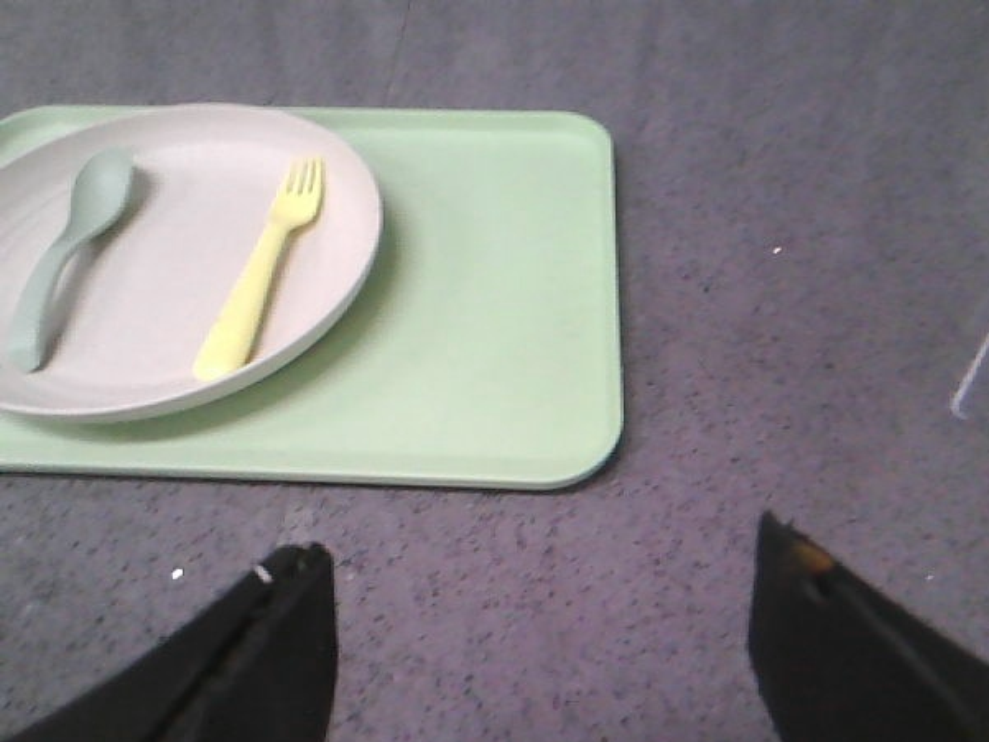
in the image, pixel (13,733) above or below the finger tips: Below.
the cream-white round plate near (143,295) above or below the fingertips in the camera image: Above.
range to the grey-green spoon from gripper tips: 41.4 centimetres.
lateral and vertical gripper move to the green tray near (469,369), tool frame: Left by 2.9 centimetres, down by 5.6 centimetres.
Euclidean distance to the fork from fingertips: 29.4 centimetres.
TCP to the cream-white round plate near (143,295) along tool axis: 29.4 centimetres.
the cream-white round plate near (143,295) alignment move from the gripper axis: Left by 19.3 centimetres, down by 3.4 centimetres.
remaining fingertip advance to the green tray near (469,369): 25.0 centimetres.
